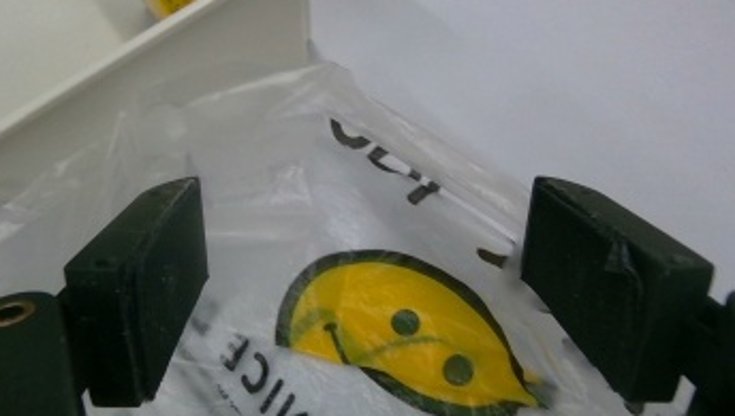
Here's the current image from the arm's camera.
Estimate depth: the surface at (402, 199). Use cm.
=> ~20.6cm
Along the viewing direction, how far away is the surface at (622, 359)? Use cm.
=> ~7.9cm
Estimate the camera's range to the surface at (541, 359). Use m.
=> ~0.186m
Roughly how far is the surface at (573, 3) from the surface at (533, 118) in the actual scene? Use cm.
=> ~8.6cm
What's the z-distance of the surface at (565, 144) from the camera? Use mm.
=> ~233mm
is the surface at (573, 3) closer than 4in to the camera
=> no
